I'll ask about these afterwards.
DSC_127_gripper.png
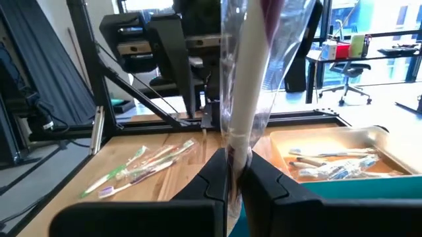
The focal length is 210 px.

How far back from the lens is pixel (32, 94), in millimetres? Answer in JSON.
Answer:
{"answer_mm": 662}
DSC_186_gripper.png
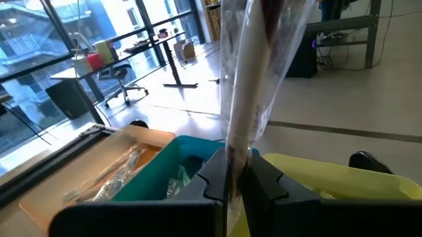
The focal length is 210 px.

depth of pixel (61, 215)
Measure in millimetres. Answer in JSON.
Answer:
{"answer_mm": 34}
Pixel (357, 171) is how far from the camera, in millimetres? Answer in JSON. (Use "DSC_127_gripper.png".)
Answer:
{"answer_mm": 407}
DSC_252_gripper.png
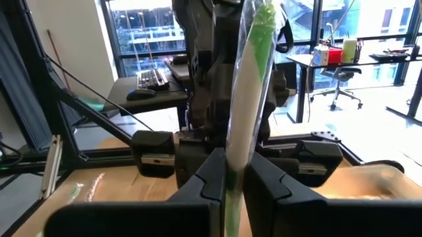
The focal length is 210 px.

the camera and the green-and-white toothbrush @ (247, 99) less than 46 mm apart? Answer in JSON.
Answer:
{"answer": false}
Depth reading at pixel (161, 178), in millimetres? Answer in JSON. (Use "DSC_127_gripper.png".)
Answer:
{"answer_mm": 479}
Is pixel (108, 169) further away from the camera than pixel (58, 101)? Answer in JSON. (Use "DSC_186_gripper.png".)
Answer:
{"answer": false}
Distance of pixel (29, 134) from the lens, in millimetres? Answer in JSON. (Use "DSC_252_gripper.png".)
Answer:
{"answer_mm": 2195}
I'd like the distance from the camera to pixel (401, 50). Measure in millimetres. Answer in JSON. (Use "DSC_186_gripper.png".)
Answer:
{"answer_mm": 2610}
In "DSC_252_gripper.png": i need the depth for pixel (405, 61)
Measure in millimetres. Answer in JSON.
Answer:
{"answer_mm": 2059}
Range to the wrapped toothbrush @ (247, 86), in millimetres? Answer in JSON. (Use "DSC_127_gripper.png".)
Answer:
{"answer_mm": 70}
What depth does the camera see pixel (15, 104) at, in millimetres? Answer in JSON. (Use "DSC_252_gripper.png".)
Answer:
{"answer_mm": 2096}
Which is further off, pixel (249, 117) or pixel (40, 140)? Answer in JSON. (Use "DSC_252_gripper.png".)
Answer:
{"answer": "pixel (40, 140)"}
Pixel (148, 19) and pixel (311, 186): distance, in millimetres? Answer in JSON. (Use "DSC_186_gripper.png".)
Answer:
{"answer_mm": 4531}
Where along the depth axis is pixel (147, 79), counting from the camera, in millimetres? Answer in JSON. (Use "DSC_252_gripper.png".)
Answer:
{"answer_mm": 1158}
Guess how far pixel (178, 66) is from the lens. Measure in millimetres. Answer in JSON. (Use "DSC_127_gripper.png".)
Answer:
{"answer_mm": 162}
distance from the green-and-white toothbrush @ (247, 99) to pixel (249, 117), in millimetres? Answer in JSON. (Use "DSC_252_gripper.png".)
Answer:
{"answer_mm": 7}
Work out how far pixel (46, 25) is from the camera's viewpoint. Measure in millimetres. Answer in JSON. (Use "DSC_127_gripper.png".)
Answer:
{"answer_mm": 2537}
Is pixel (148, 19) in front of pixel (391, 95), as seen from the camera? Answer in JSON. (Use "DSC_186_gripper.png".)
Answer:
{"answer": false}
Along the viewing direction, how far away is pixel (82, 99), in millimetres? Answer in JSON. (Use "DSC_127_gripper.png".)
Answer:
{"answer_mm": 2957}
